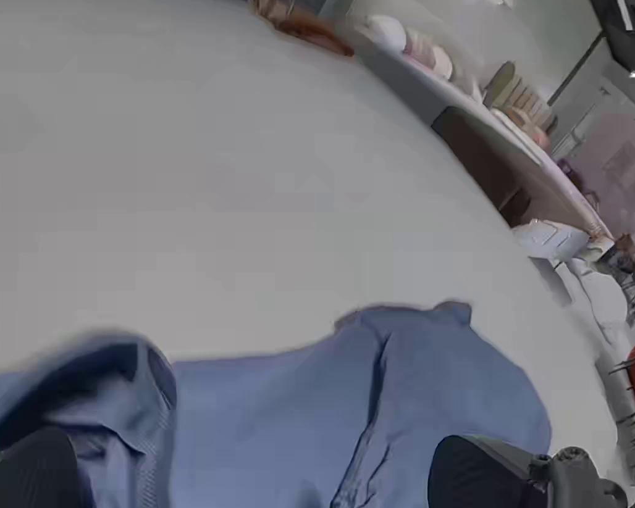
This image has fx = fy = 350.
Q1. Tell me the distance from the viewpoint to the surface at (312,326). Give it in cm.
A1. 23.5 cm.

Q2. Who's farther from the camera here, the surface at (398,274) or the surface at (64,245)?
A2. The surface at (398,274).

Q3. Find the depth of the surface at (277,355). Give it in cm.
A3. 20.3 cm.

Q4. Please tell me whether the surface at (369,15) or the surface at (336,354) is farther from the camera.
A4. The surface at (369,15).

Q5. Tell me how far into the scene the surface at (494,156) sits, measured from the camera. Give it in cm.
A5. 154.0 cm.

